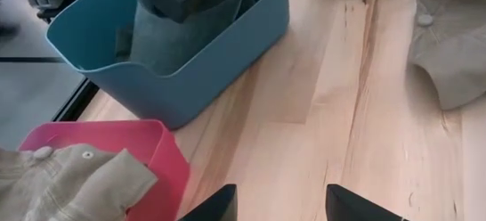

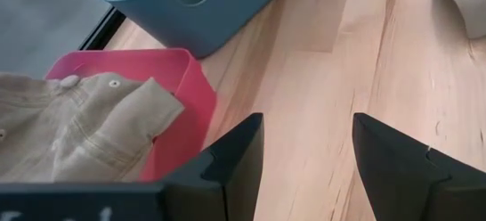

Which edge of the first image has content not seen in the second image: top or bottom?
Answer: Top.
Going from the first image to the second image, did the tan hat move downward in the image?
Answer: No.
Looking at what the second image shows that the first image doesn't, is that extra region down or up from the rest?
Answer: Down.
